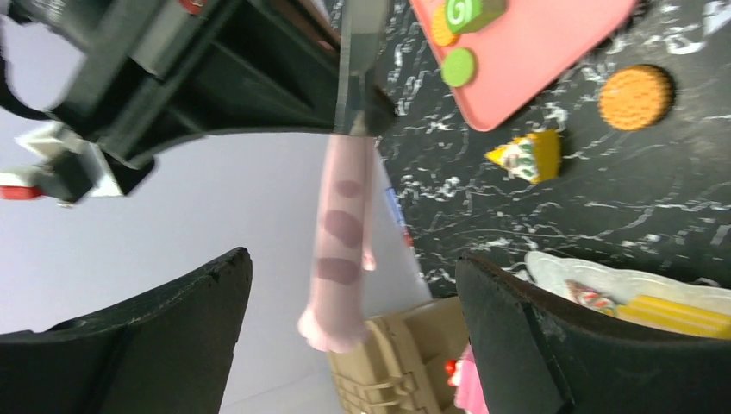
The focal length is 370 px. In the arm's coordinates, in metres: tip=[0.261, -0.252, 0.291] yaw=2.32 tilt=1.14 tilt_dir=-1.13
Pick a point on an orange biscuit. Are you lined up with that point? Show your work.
Orange biscuit: pixel (635, 95)
Spot straight below the gripper: (352, 254)
Offset right in the image ≈ -0.058 m (measured parallel to the ground, though from here the point appears right of the landing spot)
Offset up in the image ≈ 0.013 m
Image right, in the arm's axes = (cos(yaw), sin(yaw)) = (cos(2.32), sin(2.32)) = (-0.681, 0.732)
Image up, in the arm's axes = (-sin(yaw), cos(yaw)) = (-0.732, -0.681)
Move = offset right · image right + offset up · image up = -0.058 · (-0.681, 0.732) + 0.013 · (-0.732, -0.681) = (0.030, -0.051) m
Target = tip + move = (0.261, -0.252) + (0.030, -0.051) = (0.291, -0.303) m
Distance to move = √(0.030² + (-0.051)²) = 0.059 m
Lined up (within 0.02 m)? 0.059 ≥ 0.02, so no
